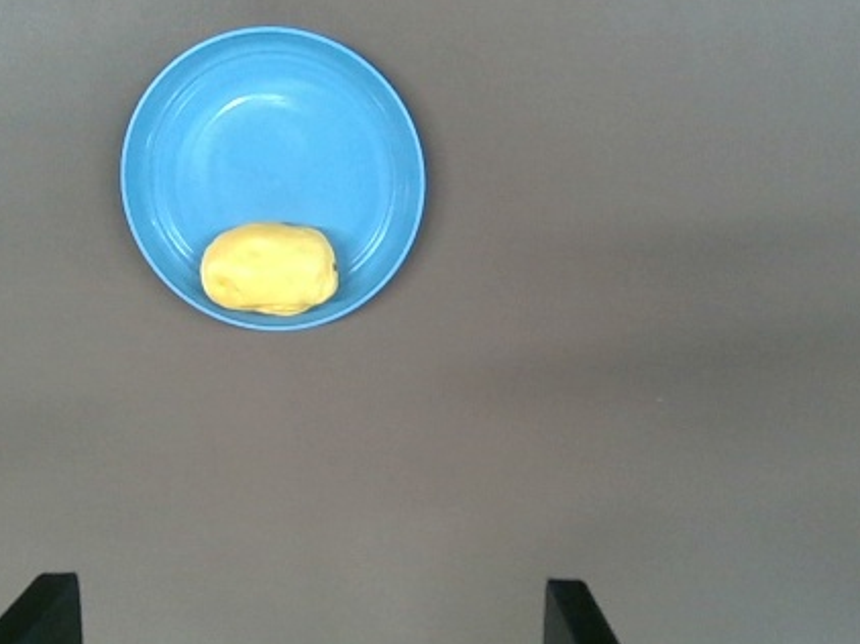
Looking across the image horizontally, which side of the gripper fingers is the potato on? left
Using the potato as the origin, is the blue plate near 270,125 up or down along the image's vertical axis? up
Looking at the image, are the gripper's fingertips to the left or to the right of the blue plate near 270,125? right
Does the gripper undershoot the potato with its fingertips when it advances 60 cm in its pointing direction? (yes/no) No
